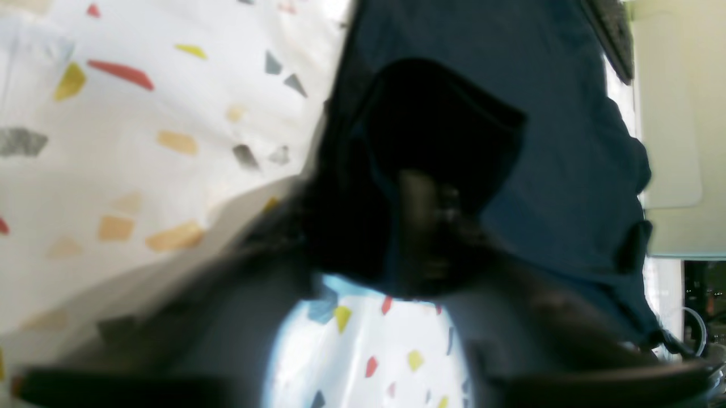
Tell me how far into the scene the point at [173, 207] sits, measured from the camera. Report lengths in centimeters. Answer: 8.2 cm
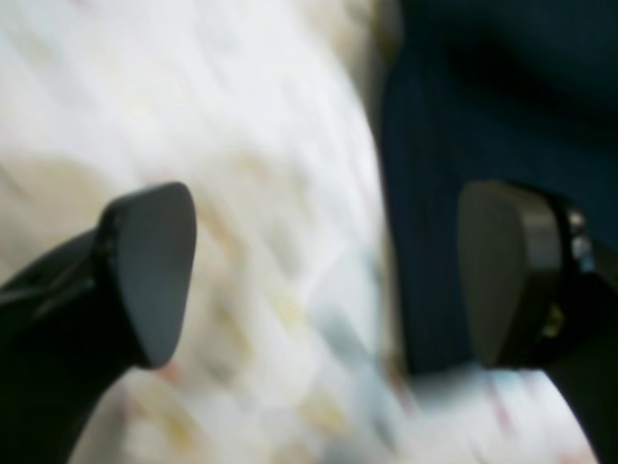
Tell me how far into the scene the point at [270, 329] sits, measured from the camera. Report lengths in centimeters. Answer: 16.0 cm
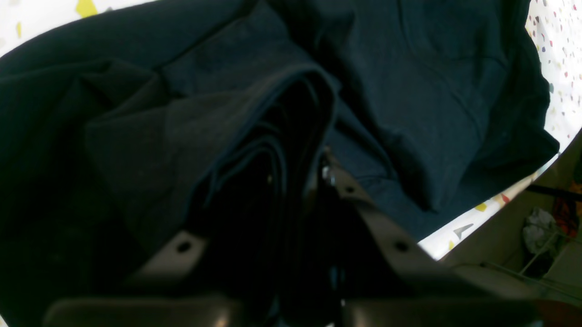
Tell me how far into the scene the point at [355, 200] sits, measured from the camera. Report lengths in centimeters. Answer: 7.9 cm
